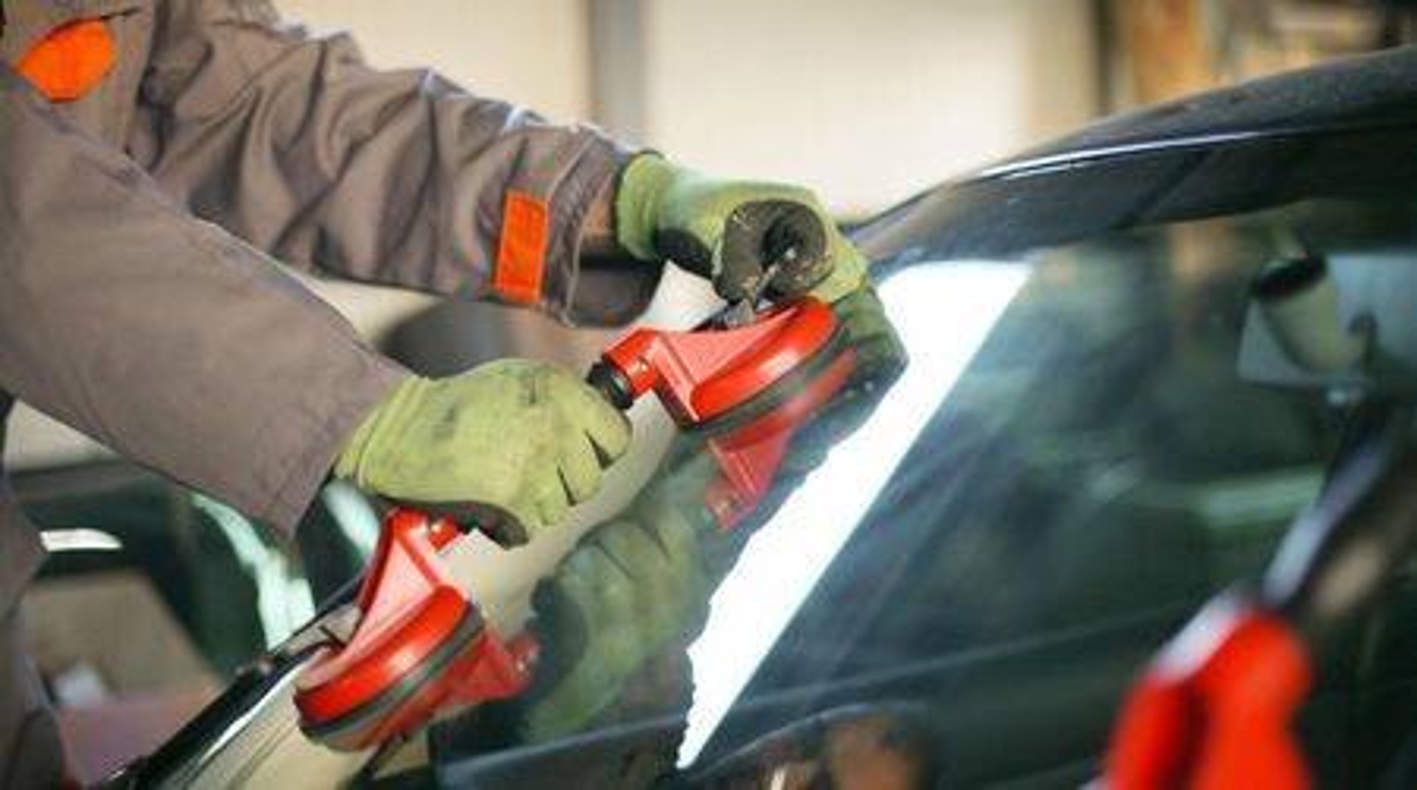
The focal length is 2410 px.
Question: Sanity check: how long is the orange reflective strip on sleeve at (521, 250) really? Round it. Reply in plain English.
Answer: It comes to about 7 centimetres.

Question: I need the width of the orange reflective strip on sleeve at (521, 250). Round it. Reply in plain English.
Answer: My estimate is 3 centimetres.

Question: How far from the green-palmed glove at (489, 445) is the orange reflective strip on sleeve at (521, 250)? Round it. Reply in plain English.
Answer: Best guess: 30 centimetres.

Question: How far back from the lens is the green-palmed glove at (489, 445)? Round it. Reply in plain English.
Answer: 115 centimetres.

